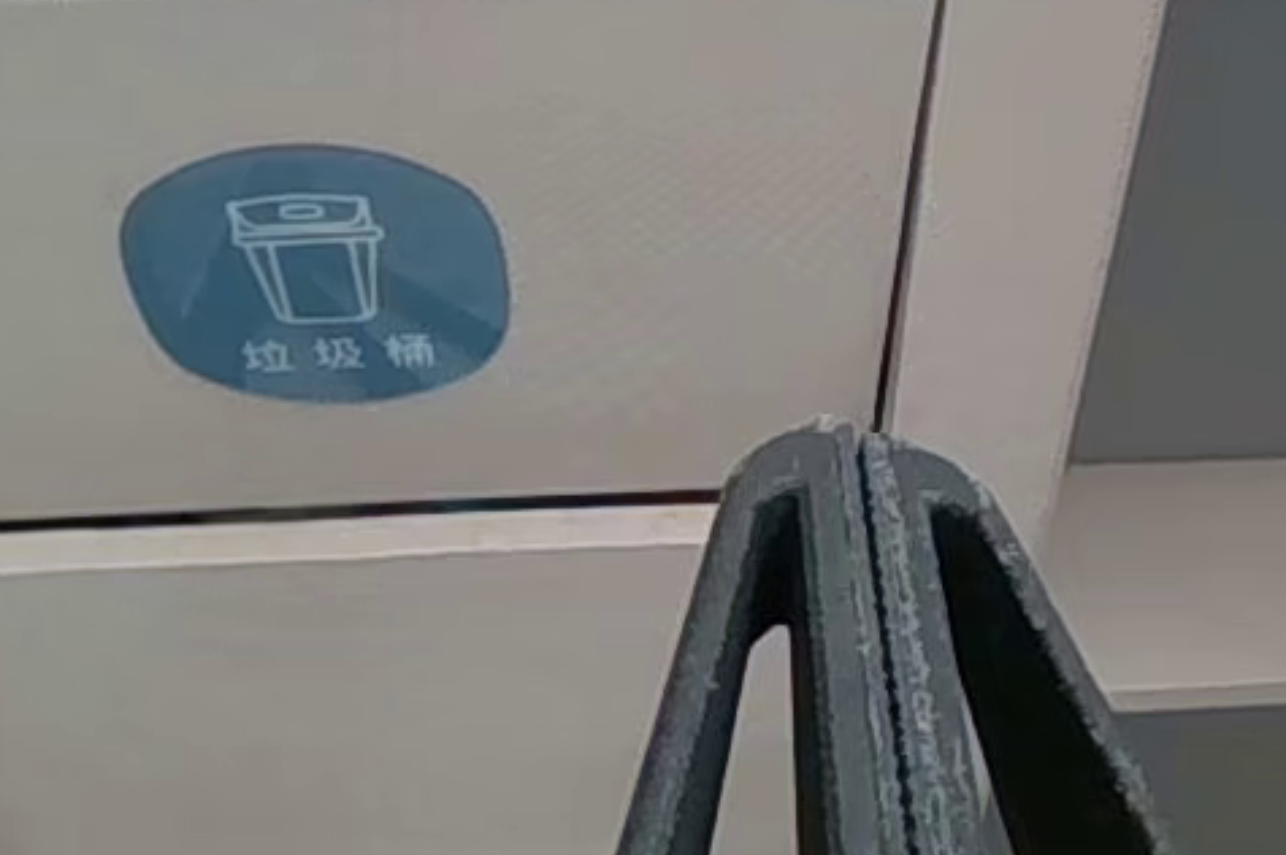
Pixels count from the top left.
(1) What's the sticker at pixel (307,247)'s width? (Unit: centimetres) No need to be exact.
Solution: about 10 centimetres
